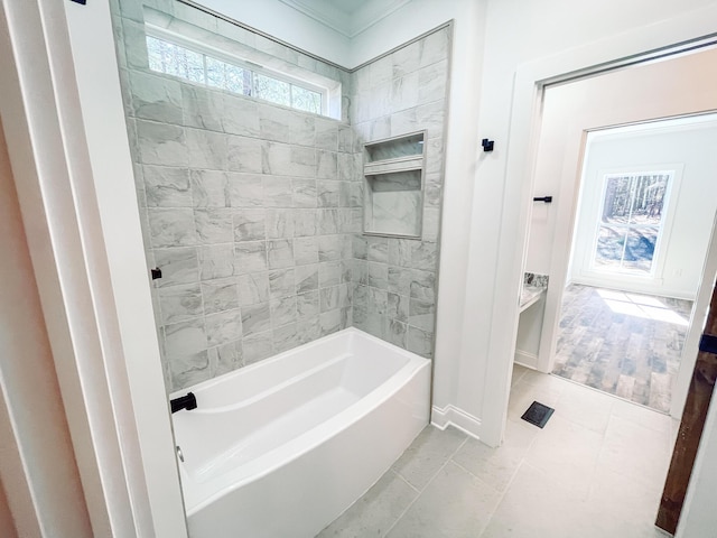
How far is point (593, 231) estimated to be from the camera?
5508mm

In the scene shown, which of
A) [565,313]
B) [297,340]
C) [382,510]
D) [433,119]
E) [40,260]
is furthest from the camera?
[565,313]

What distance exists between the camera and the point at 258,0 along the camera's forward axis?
5.50 ft

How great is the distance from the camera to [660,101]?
208 centimetres

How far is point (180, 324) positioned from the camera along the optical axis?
1.62 m

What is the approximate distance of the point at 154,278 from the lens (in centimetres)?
145

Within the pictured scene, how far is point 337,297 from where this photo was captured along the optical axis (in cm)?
237

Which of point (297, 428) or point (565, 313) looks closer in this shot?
point (297, 428)

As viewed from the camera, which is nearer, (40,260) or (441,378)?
(40,260)

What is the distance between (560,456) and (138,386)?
2.26 meters

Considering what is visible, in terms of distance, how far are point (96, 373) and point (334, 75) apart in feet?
7.73

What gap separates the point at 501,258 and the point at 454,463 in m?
1.27

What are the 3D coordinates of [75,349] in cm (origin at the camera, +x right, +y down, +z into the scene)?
(-33, 9, 33)

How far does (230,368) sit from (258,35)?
6.83ft

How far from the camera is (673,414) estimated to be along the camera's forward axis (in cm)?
206

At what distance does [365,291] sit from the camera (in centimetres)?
234

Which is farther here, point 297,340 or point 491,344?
point 297,340

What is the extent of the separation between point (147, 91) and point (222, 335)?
1353mm

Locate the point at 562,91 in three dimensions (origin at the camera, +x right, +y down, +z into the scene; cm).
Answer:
(169, -147, 234)

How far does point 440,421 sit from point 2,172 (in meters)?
2.28

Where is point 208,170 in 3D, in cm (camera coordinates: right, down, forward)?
(-84, -55, 158)

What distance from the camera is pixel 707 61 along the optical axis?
1960 millimetres

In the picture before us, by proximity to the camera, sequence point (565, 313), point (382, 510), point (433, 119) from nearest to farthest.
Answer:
1. point (382, 510)
2. point (433, 119)
3. point (565, 313)
